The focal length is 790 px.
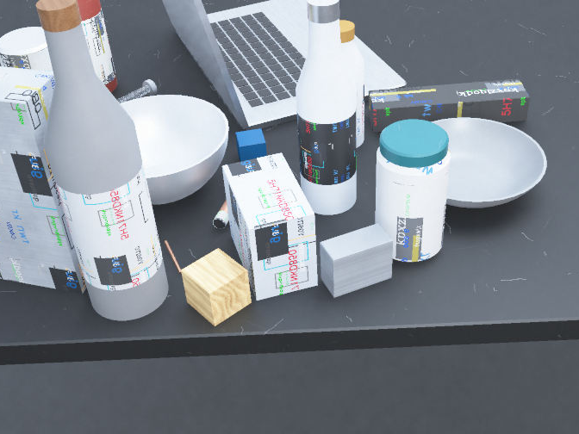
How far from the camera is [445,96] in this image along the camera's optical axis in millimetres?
958

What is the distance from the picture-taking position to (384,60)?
3.630 feet

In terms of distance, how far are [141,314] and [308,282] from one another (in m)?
0.161

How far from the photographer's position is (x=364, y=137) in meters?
0.958

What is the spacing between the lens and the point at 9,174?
0.691m

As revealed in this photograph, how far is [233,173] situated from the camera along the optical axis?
759 mm

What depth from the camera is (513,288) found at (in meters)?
0.744

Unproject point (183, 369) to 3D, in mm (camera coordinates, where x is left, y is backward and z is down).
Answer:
(226, -1666, 325)

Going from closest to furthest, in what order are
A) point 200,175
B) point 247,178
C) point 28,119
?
1. point 28,119
2. point 247,178
3. point 200,175

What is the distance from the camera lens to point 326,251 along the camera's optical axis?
0.727m

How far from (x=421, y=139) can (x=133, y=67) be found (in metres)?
0.562

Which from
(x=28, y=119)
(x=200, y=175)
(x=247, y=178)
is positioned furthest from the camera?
(x=200, y=175)

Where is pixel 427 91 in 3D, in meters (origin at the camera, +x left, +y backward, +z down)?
(-0.170, -0.968, -0.154)

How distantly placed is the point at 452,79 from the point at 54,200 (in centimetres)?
58.2

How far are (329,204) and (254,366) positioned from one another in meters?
0.898

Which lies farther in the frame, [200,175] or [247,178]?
[200,175]

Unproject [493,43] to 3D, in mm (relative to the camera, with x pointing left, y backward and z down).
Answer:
(-291, -1128, -248)

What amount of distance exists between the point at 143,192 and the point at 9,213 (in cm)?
14.3

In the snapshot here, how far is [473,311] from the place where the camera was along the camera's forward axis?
2.377 ft

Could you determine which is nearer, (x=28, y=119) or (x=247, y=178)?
(x=28, y=119)

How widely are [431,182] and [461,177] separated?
0.175m

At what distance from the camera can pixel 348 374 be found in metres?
1.634
